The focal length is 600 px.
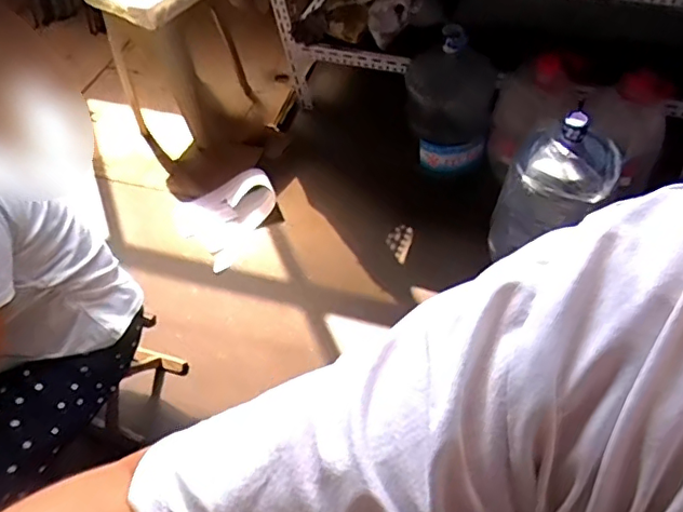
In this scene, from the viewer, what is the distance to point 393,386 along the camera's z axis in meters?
0.182

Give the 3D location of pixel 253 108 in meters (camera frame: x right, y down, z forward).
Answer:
(-0.348, -0.586, 2.414)

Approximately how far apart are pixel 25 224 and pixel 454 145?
119.1 cm

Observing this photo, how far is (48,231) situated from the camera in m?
1.073

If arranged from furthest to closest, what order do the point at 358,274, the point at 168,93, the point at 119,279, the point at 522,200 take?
the point at 168,93
the point at 358,274
the point at 522,200
the point at 119,279

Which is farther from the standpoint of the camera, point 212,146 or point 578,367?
point 212,146

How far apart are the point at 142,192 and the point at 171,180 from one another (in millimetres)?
122

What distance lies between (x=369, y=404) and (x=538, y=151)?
135.4cm

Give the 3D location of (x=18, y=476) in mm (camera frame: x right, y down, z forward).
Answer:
(-537, 369, 1032)

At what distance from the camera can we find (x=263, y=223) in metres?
1.913

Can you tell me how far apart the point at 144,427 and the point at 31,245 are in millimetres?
648

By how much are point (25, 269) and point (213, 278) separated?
759 millimetres

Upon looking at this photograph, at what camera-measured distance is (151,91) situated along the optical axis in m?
2.149

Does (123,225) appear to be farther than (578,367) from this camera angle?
Yes

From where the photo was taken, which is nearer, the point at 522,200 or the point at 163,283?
the point at 522,200

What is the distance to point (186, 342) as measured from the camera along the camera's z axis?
1.615 meters

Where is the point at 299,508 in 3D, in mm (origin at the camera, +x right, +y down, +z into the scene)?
(-12, 77, 183)

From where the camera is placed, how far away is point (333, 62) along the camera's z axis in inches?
80.55

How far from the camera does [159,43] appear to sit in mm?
1953

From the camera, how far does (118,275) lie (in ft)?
4.212

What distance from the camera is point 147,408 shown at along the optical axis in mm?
1542

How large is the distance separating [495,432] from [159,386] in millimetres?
1532

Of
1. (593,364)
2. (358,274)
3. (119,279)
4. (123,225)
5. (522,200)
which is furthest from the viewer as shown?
(123,225)
